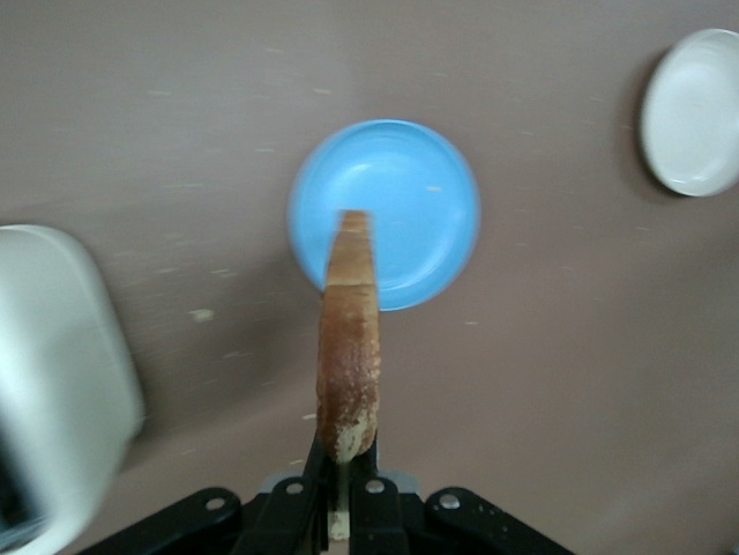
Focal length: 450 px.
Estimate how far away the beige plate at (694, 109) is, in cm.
55.1
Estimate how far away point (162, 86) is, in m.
0.402
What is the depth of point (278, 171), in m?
0.449
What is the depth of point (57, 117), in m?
0.384
